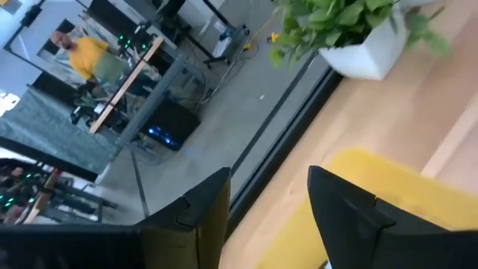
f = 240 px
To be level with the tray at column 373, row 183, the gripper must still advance 9.1cm.
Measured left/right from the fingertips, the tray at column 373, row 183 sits 10.7cm right.
